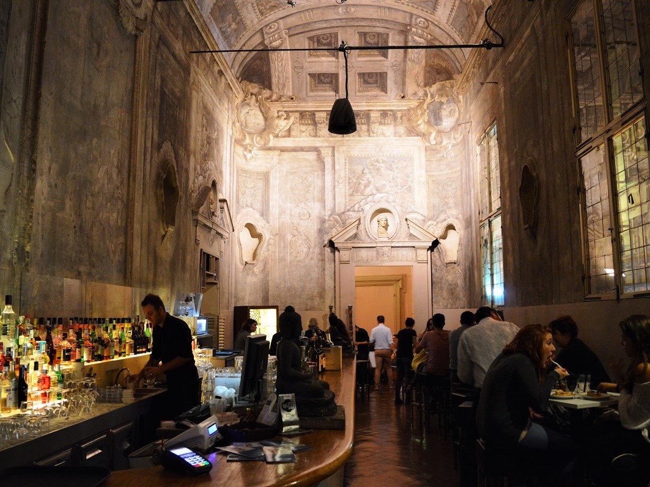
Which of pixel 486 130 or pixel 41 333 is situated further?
pixel 486 130

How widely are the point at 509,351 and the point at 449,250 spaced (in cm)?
1201

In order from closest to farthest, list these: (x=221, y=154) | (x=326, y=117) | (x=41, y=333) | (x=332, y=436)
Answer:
(x=332, y=436) → (x=41, y=333) → (x=221, y=154) → (x=326, y=117)

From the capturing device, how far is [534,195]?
31.0 ft

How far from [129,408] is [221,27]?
1102 cm

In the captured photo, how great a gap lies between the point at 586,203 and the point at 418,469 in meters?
4.09

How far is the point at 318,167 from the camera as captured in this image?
653 inches

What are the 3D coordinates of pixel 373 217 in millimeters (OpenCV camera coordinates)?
(1370, -729, 16269)

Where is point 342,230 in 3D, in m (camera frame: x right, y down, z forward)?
(0.48, -0.38, 15.99)

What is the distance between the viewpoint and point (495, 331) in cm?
627

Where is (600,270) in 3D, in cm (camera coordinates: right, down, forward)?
(343, 33, 715)

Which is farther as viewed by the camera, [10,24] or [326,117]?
[326,117]

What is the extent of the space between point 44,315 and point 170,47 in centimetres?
615

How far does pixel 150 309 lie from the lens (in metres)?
5.12

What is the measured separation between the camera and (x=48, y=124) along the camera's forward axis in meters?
5.79

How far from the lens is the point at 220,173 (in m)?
13.8

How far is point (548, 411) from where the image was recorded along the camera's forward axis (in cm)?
502

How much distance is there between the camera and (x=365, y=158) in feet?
54.3

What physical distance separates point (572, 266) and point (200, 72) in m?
8.38

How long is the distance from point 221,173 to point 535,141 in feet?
24.6

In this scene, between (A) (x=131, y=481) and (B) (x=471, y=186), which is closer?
(A) (x=131, y=481)

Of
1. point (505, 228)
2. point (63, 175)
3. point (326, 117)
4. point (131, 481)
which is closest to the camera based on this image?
point (131, 481)

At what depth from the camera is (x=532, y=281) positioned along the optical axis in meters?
9.56
